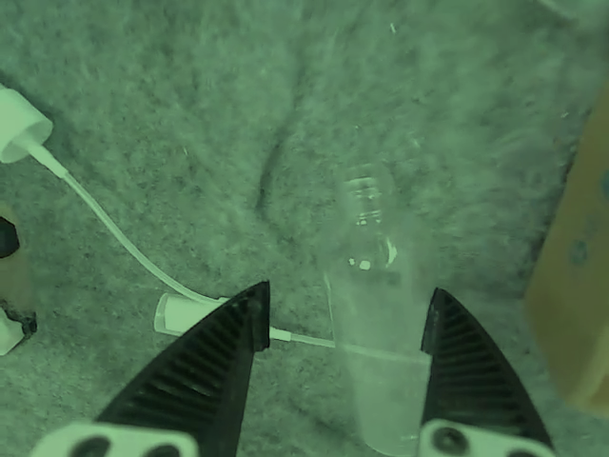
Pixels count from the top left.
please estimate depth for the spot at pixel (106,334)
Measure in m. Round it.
Estimated at 0.22 m.

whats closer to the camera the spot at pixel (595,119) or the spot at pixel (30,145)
The spot at pixel (595,119), it seems.

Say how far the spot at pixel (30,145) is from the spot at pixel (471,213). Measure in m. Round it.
They're about 0.18 m apart.

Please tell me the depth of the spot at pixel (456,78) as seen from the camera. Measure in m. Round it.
0.15 m.

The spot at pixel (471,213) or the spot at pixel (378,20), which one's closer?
The spot at pixel (378,20) is the nearer one.

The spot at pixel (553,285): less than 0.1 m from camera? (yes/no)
no

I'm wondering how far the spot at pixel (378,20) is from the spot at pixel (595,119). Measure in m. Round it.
Around 0.08 m, point to point.

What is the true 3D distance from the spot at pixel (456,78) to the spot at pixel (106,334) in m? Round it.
It comes to 0.20 m.

